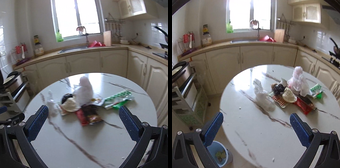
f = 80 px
Depth to the spot at pixel x=58, y=37, please. -> About 1288 millimeters from the camera.
Say whether the spot at pixel x=150, y=73 is located less than 300 millimeters from the camera that shot this. -> Nope.
Under 620 millimeters from the camera, the spot at pixel x=128, y=44? -> Nope.
